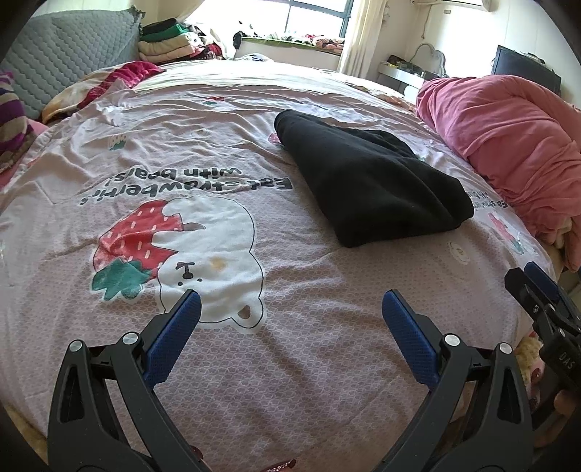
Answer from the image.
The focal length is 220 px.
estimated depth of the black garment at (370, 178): 18 centimetres
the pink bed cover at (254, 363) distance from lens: 12 centimetres
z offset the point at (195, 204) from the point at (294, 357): 8 centimetres
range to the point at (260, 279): 16 centimetres
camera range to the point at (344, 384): 11 centimetres
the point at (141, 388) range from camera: 4 centimetres
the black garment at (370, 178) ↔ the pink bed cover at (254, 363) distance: 17 centimetres
